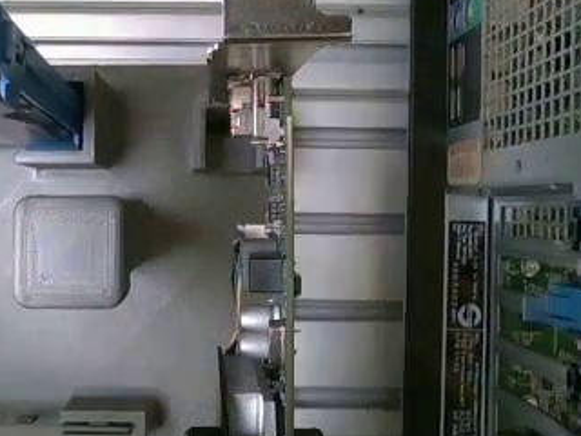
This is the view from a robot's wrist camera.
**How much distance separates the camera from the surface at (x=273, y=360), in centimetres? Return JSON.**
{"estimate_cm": 15.0}

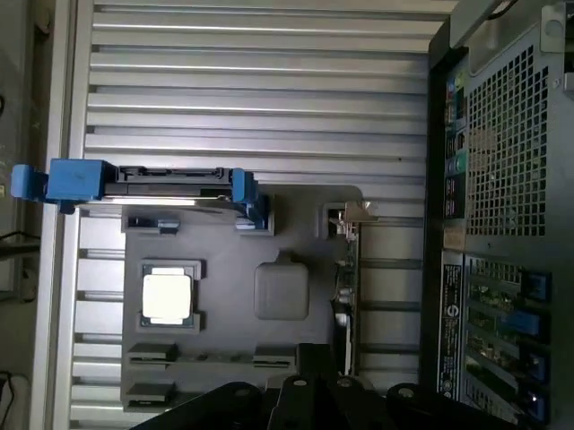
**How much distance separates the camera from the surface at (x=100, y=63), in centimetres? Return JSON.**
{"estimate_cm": 34.2}

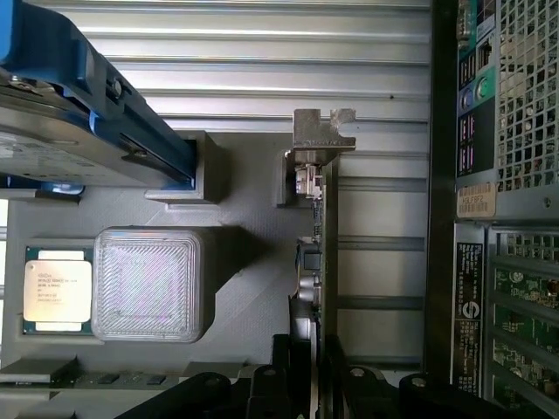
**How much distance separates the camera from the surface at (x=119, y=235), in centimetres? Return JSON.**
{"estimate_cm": 8.4}

